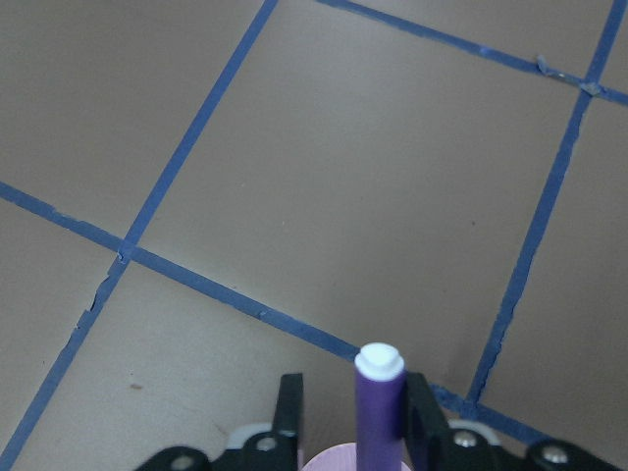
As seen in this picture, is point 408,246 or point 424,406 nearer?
point 424,406

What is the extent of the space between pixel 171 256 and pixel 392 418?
7.89 inches

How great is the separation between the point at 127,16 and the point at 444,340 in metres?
0.344

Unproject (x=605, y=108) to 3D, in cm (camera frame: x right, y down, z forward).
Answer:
(20.4, -9.1, 32.0)

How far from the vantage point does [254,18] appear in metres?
0.357

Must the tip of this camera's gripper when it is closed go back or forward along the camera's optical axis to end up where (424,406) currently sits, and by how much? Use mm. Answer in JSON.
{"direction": "back", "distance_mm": 28}

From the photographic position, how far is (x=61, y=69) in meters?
0.354

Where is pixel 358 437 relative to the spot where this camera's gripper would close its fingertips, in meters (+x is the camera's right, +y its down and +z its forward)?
(0.003, 0.018, 0.012)

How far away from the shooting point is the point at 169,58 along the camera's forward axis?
35.1cm

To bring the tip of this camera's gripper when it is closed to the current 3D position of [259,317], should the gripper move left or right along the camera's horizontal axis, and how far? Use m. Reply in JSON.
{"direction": "left", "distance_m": 0.049}

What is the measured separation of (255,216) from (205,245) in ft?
0.128

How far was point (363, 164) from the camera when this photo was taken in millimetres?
318

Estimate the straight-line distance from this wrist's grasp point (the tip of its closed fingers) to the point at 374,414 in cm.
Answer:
0.9

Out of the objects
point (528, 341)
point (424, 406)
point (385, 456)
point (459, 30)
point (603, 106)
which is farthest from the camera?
point (459, 30)

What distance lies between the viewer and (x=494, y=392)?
27.3 centimetres

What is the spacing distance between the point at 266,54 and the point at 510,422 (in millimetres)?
303

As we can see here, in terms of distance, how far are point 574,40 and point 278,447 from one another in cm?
36.1

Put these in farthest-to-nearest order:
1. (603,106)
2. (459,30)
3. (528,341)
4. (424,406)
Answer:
(459,30), (603,106), (528,341), (424,406)

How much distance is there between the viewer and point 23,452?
27.8 cm

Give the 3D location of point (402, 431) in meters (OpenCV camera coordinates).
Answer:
(0.031, 0.069, 0.162)

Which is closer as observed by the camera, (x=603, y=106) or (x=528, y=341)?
(x=528, y=341)

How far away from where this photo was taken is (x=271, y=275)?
0.985ft

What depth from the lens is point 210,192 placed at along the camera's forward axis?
319 mm

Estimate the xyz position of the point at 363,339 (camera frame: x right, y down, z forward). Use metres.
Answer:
(0.029, 0.064, 0.286)

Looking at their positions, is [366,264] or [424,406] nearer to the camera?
[424,406]

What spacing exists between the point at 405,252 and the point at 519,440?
129mm

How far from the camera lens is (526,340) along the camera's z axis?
28.1 centimetres
